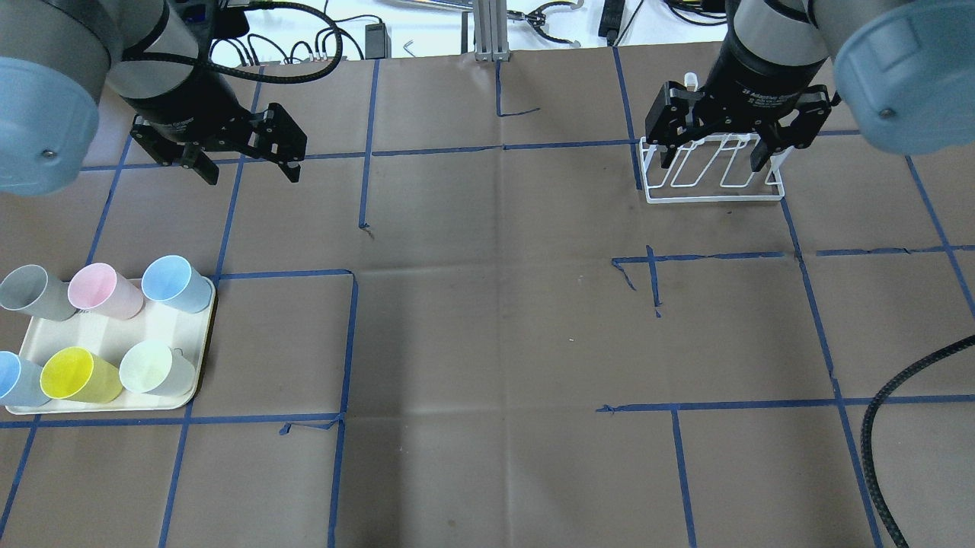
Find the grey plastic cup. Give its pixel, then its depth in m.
(27, 289), 0.859 m
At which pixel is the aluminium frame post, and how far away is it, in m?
(490, 43), 1.029 m
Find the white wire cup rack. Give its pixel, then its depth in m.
(713, 169), 0.937 m
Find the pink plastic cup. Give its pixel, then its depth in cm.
(95, 287), 86.0 cm
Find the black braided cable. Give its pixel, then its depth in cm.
(960, 345), 33.5 cm
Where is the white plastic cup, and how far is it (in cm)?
(148, 366), 80.0 cm
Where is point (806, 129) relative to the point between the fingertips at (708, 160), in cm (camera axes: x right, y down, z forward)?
5.7, -1.2, -7.7
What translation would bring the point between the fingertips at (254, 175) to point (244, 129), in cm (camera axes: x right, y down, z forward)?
3.1, -2.5, -9.2
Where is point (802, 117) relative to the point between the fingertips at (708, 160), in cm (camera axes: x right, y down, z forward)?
4.7, -2.0, -8.7
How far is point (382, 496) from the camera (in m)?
0.746
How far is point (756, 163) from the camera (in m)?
0.543
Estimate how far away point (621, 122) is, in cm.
99.2
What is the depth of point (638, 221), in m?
0.905
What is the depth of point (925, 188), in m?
0.902
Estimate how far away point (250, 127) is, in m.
0.492
